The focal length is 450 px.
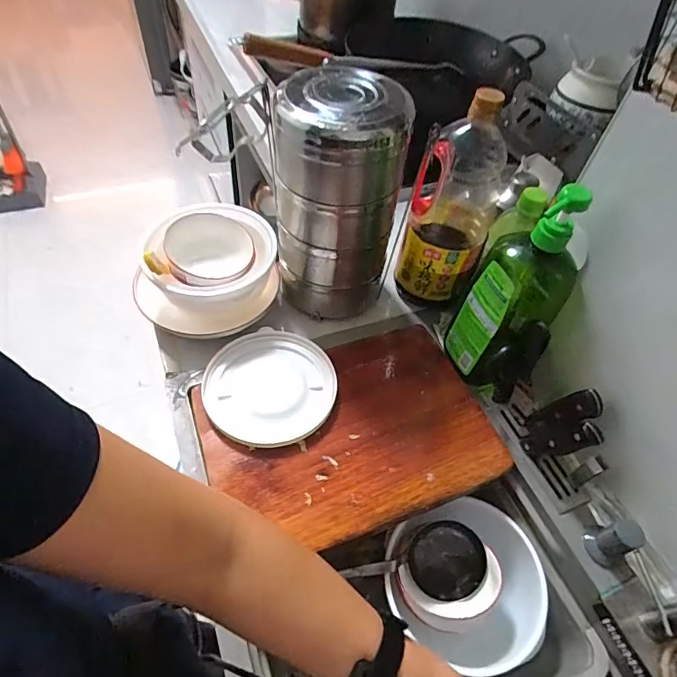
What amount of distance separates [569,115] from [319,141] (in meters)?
0.28

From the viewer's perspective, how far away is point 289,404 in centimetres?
56.4

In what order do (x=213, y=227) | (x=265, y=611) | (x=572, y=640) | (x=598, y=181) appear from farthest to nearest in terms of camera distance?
(x=213, y=227) → (x=572, y=640) → (x=598, y=181) → (x=265, y=611)

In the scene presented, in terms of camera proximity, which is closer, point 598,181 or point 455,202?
point 598,181

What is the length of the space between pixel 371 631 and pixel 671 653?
1.092 feet

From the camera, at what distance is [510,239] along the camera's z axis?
0.50m

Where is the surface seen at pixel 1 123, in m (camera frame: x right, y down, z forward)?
(-1.210, -0.772, 1.631)

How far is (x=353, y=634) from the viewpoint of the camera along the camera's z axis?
30.9cm

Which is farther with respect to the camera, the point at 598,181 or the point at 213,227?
the point at 213,227

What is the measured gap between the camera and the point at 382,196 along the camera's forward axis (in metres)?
0.52

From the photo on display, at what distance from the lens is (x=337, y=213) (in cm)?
51.5

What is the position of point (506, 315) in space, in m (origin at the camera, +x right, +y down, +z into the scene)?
(0.183, -0.025, 0.496)

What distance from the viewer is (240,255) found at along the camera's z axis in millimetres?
618

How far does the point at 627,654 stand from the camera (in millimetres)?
455

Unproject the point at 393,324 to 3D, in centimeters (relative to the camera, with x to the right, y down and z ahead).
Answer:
(8.0, -2.0, 66.4)

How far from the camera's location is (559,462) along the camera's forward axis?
1.749 feet

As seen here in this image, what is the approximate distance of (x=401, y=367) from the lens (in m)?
0.62

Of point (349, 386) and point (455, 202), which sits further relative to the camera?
point (455, 202)

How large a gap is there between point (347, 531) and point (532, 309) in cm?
31.1

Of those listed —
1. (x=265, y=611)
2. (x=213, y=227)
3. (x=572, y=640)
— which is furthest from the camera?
(x=213, y=227)

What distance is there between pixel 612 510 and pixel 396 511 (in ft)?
0.84

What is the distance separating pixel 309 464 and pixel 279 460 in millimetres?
34

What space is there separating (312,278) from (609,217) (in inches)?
13.36
